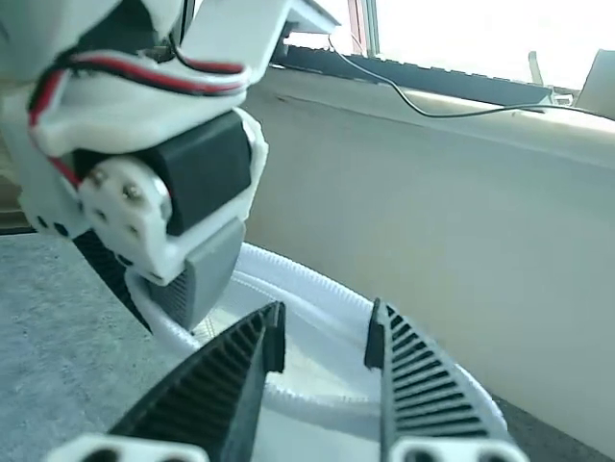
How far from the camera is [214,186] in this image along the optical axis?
0.371 ft

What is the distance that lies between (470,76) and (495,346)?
0.845ft

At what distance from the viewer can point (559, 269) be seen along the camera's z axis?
1.253ft

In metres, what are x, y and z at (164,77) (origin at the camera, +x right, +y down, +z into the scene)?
(-0.031, -0.031, 0.088)

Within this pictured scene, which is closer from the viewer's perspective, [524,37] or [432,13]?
[524,37]

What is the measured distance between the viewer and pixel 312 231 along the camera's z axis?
55.7 cm

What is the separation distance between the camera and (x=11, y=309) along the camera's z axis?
412 millimetres

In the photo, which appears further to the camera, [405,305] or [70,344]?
[405,305]

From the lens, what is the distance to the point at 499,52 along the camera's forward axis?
806 millimetres

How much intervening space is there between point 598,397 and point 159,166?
0.42 meters

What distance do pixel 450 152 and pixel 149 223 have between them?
0.38 metres

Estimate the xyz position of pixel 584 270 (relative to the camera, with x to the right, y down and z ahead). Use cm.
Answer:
(22.6, 3.4, 37.0)

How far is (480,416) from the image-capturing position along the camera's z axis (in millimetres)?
82

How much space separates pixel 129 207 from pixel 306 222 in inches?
18.28

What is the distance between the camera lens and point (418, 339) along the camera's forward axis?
0.352 feet

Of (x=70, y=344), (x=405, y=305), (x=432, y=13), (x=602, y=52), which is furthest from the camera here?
(x=432, y=13)

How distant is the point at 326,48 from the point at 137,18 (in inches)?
15.56

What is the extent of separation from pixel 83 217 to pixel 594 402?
42.9 centimetres

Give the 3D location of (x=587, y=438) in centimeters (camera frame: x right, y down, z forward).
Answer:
(24.0, 18.4, 38.5)

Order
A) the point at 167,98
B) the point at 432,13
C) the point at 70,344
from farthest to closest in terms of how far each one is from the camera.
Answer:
the point at 432,13
the point at 70,344
the point at 167,98

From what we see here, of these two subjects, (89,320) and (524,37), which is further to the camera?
(524,37)

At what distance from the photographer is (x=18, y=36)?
0.09 m

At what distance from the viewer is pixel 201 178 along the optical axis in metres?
0.11
